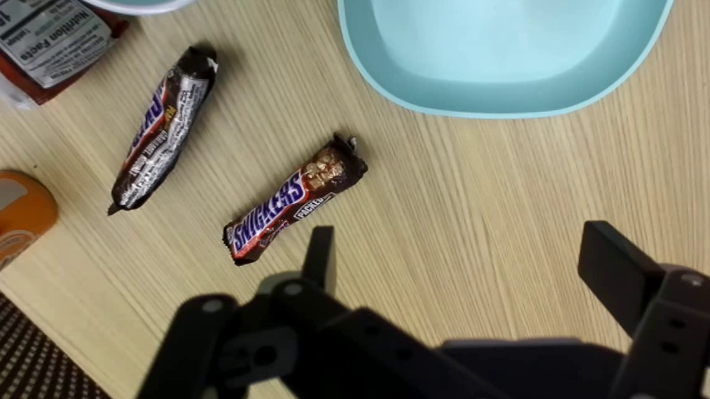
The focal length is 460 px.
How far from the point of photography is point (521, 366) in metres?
0.085

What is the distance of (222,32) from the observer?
294 millimetres

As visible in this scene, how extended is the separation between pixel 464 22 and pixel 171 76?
0.607 feet

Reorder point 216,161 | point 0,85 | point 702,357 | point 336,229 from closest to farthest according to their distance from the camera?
point 702,357 < point 0,85 < point 216,161 < point 336,229

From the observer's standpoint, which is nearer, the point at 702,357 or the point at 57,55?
the point at 702,357

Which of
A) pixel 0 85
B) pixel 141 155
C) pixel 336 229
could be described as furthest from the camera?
pixel 336 229

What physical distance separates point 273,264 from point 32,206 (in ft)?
0.585

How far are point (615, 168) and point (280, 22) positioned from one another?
0.256 metres

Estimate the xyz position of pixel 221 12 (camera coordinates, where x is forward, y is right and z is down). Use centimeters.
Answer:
(28.8, -8.4, -11.8)

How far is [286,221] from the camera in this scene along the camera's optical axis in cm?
33.2

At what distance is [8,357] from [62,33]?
1.824ft

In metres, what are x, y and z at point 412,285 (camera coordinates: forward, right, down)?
(0.388, 0.049, 0.073)

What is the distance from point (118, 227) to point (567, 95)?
0.347 meters

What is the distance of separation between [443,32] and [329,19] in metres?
0.072

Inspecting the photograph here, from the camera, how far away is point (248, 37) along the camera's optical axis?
0.294m

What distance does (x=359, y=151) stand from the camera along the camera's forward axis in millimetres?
329

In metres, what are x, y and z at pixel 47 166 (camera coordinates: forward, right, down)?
(0.349, -0.229, -0.025)

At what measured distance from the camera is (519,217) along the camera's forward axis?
1.147 ft

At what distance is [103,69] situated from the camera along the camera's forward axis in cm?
31.1

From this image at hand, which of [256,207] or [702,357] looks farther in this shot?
[256,207]

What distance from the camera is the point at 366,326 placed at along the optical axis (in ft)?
0.300

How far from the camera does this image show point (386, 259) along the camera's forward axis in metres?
0.376
